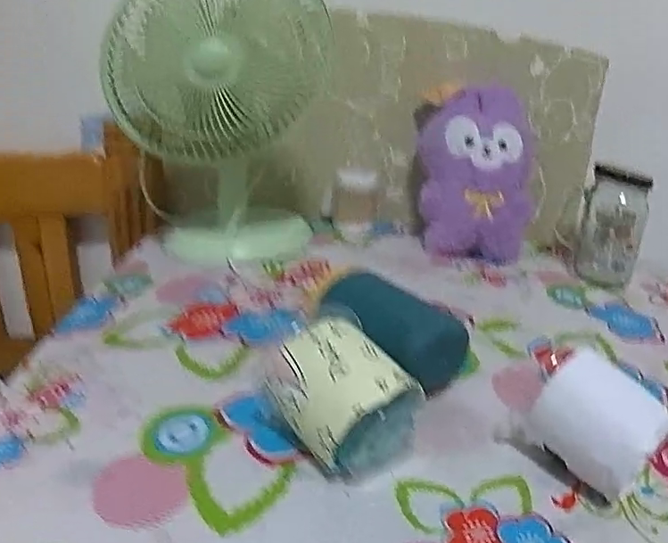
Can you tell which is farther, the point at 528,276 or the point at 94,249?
the point at 94,249

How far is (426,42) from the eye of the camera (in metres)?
0.65

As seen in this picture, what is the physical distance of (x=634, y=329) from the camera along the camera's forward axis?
49.2cm

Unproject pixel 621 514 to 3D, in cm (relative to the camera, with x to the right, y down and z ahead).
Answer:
(16.0, 12.8, 25.2)

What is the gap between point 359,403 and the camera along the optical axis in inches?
10.05

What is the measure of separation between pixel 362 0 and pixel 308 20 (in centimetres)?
20.2

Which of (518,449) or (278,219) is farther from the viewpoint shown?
(278,219)

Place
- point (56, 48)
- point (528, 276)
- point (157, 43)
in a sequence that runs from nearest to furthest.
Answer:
point (157, 43)
point (528, 276)
point (56, 48)

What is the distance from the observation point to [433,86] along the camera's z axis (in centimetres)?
67.2

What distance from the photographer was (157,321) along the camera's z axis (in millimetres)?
447

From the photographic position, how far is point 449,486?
0.27 meters

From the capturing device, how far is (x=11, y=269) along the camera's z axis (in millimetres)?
757

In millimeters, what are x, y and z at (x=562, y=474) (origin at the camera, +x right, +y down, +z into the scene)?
(134, 115, 284)

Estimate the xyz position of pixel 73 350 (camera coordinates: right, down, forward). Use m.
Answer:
(-0.208, 0.051, 0.401)

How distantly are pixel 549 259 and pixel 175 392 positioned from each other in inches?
20.03

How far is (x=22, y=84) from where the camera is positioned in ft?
2.19

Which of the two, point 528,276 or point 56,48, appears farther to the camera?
point 56,48

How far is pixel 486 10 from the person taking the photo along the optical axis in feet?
2.07

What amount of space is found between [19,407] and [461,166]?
0.51 meters

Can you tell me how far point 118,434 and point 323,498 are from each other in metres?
0.14

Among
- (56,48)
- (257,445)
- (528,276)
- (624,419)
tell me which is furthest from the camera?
(56,48)

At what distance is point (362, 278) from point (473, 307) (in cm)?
15.3

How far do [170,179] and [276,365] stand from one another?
19.96 inches
